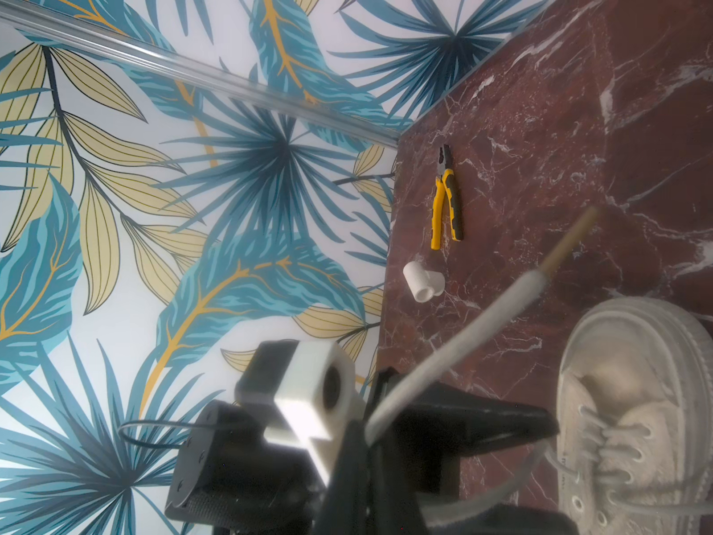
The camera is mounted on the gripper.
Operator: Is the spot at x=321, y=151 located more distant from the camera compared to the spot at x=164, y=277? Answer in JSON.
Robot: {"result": true}
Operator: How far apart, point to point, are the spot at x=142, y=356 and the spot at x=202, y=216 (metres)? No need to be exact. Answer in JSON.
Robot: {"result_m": 0.28}
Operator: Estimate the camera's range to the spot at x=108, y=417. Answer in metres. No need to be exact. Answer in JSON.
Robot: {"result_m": 0.57}
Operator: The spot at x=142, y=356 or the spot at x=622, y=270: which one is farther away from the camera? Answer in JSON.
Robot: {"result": "spot at x=142, y=356"}
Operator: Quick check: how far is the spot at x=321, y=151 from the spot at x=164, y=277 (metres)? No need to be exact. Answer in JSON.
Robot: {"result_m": 0.43}
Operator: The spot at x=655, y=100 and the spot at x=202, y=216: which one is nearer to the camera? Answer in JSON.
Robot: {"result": "spot at x=655, y=100"}
